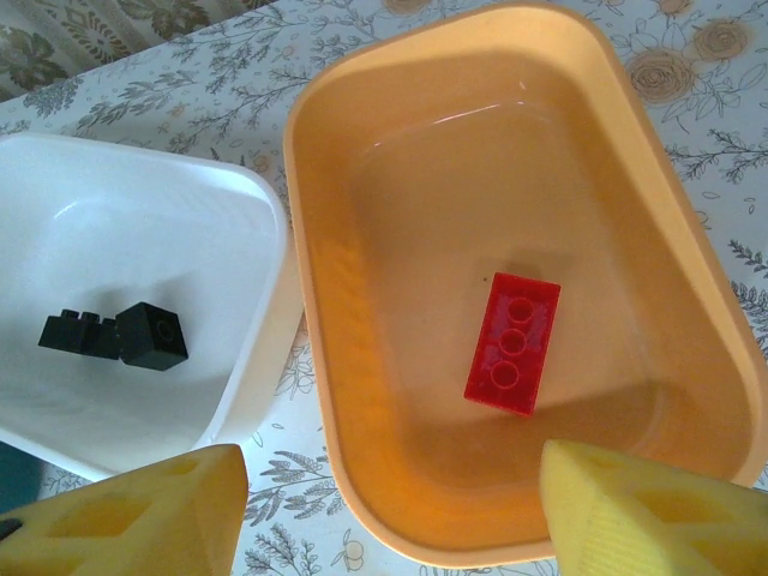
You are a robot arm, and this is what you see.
[request] To centre the black cube near (150, 335) in a zoomed-in view, which direction should the image itself be dragged, left or right?
[reply] Right.
[request] Could a small leftward step, from the camera's view, help line the gripper up with the black cube near (150, 335)?
[reply] Yes.
[request] Suppose the white tray near (111, 227) gets flicked horizontally so it leaves the picture as soon as possible. Does it go left or right?
[reply] Left.
